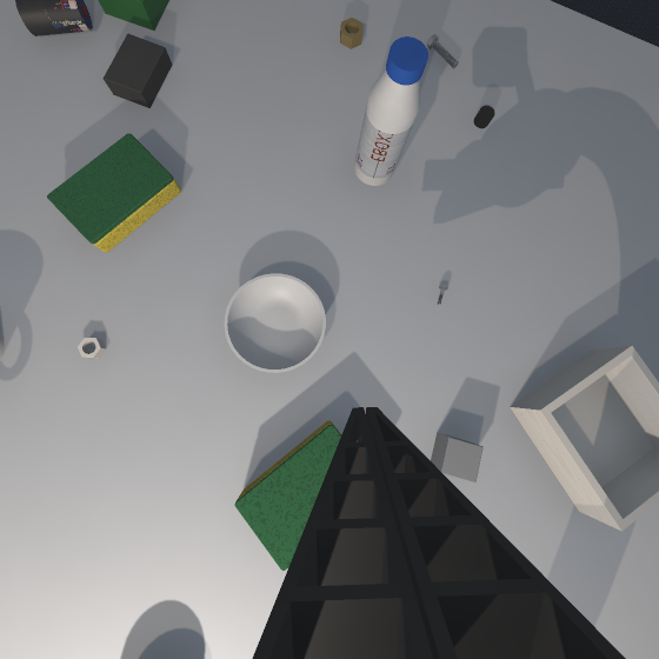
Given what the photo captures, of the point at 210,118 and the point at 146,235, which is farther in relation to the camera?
the point at 210,118

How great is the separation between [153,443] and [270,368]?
138 millimetres

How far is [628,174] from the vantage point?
438 mm

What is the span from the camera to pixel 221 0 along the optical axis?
439mm

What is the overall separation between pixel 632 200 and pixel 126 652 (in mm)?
712

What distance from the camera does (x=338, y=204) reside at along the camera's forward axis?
16.08 inches

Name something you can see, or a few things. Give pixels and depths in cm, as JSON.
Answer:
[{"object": "bin", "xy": [600, 433], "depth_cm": 38.4}, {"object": "bottle", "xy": [391, 112], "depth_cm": 30.8}, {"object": "bowl", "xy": [274, 323], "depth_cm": 37.9}, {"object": "nut", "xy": [86, 345], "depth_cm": 36.3}, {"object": "bolt", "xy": [441, 292], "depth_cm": 39.3}, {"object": "sponge", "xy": [288, 493], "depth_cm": 32.1}]

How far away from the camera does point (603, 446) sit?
15.05 inches

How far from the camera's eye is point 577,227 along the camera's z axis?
16.63 inches

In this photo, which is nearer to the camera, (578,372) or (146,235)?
(578,372)

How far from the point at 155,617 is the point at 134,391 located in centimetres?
20.9

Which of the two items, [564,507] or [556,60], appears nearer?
[564,507]

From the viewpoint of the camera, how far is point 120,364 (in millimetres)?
367

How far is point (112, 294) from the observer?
37.7cm

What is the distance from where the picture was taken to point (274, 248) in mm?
396

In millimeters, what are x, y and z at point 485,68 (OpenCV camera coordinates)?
(192, -321, 448)

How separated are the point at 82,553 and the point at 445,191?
525 mm

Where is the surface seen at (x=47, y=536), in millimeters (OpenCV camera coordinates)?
(-264, 193, 340)
